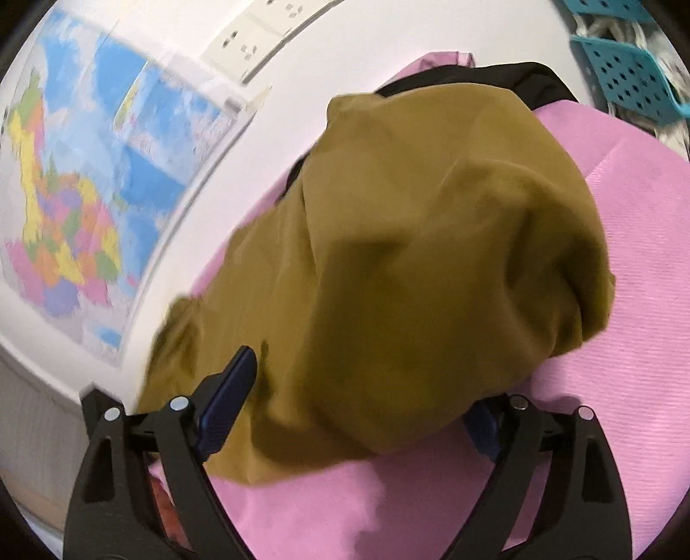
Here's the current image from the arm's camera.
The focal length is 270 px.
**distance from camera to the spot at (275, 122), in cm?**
roughly 27.5 cm

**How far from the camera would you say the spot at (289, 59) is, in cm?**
roughly 22.0 cm

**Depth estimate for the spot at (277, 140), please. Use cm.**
roughly 29.1 cm

